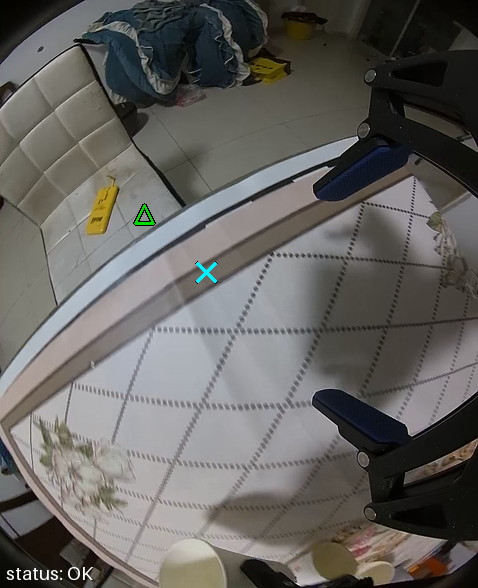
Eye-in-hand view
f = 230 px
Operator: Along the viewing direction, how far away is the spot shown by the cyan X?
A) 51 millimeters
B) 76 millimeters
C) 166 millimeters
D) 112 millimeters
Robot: C
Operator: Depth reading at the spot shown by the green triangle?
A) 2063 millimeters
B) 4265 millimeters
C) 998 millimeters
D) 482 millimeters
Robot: D
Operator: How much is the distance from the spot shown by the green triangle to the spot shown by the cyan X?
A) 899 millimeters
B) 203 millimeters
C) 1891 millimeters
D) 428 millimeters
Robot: D
